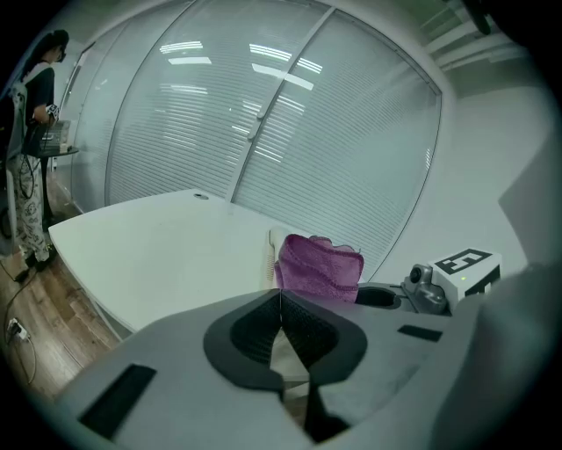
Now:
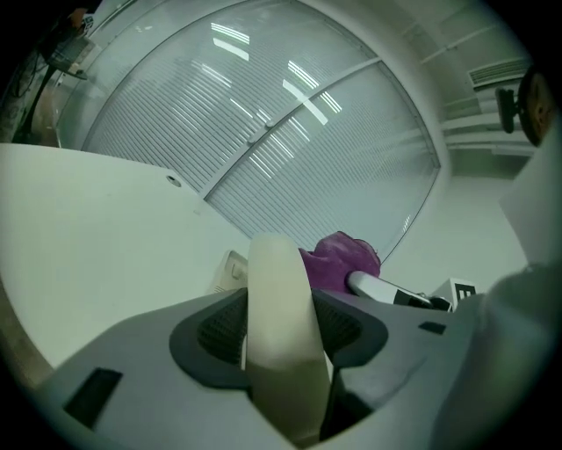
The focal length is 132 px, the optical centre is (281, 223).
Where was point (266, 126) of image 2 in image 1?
[258, 118]
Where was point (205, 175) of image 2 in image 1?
[223, 181]
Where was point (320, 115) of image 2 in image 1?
[304, 83]
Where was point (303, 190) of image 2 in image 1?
[314, 161]
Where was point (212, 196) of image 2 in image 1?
[237, 196]
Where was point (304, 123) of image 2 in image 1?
[292, 96]
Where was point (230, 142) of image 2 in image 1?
[232, 145]
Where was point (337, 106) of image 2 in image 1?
[317, 66]
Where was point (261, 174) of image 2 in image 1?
[271, 161]
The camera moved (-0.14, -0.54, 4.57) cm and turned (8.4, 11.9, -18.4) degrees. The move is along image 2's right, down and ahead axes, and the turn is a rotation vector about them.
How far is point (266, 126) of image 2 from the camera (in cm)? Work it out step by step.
Match in image 1: (258, 118)
Lens distortion: too large to triangulate
Depth ≈ 49.0 cm
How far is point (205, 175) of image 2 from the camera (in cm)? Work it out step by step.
Match in image 1: (223, 181)
Lens distortion: too large to triangulate
Depth ≈ 51.0 cm
